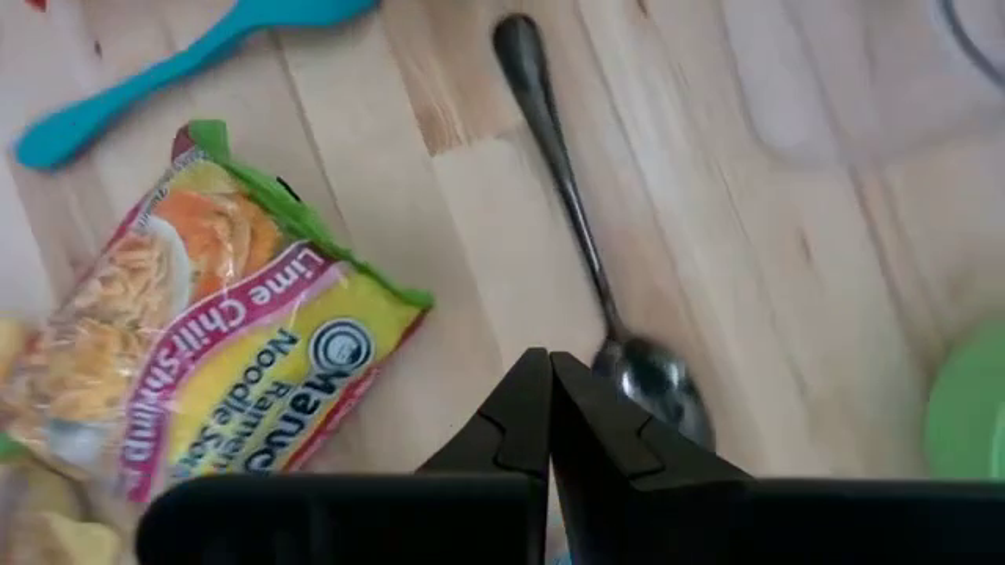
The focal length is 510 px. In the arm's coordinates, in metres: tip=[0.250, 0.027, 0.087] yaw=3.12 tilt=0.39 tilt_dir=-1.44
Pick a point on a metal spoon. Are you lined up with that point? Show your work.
Metal spoon: pixel (584, 236)
Where the gripper would land: (544, 334)
Offset right in the image ≈ 0.016 m
Offset up in the image ≈ 0.040 m
Image right, in the arm's axes = (cos(yaw), sin(yaw)) = (cos(3.12), sin(3.12)) = (-1.000, 0.022)
Image up, in the arm's axes = (-sin(yaw), cos(yaw)) = (-0.022, -1.000)
Move = offset right * image right + offset up * image up = 0.016 * (-1.000, 0.022) + 0.040 * (-0.022, -1.000) = (-0.017, -0.040) m
Target = tip + move = (0.250, 0.027) + (-0.017, -0.040) = (0.233, -0.013) m
Length of the move = sqrt((-0.017)^2 + (-0.040)^2) = 0.043 m
Lined up (within 0.02 m)? 0.043 >= 0.02, so no
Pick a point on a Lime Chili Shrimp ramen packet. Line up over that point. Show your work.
Lime Chili Shrimp ramen packet: pixel (220, 361)
Where the gripper would land: (544, 334)
Offset right in the image ≈ -0.112 m
Offset up in the image ≈ -0.006 m
Image right, in the arm's axes = (cos(yaw), sin(yaw)) = (cos(3.12), sin(3.12)) = (-1.000, 0.022)
Image up, in the arm's axes = (-sin(yaw), cos(yaw)) = (-0.022, -1.000)
Move = offset right * image right + offset up * image up = -0.112 * (-1.000, 0.022) + (-0.006) * (-0.022, -1.000) = (0.112, 0.004) m
Target = tip + move = (0.250, 0.027) + (0.112, 0.004) = (0.362, 0.031) m
Length of the move = sqrt(0.112^2 + 0.004^2) = 0.112 m
Lined up before moving (within 0.02 m)? 0.112 >= 0.02, so no
